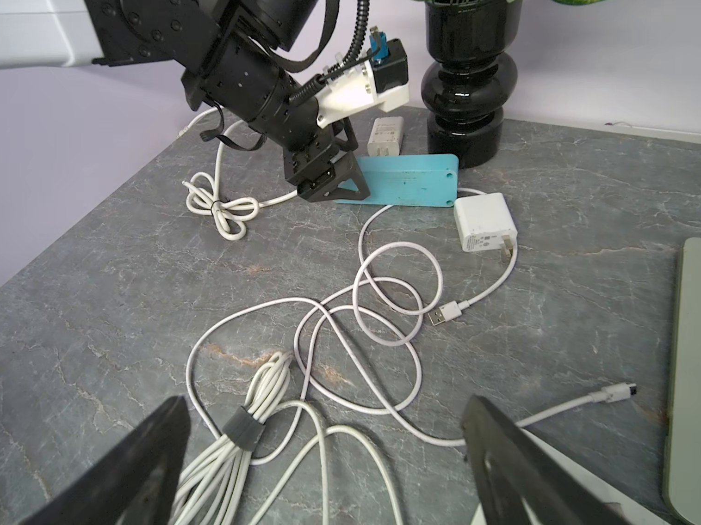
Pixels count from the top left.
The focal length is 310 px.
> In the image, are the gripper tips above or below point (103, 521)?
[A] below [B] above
[B]
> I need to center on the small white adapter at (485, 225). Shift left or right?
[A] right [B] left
[A]
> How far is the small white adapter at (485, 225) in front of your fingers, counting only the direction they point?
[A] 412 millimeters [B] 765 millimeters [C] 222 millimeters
[C]
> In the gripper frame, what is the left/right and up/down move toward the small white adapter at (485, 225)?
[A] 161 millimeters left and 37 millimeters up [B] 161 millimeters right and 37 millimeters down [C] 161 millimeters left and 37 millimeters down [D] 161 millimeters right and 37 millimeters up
[B]
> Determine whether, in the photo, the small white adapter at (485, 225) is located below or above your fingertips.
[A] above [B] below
[A]
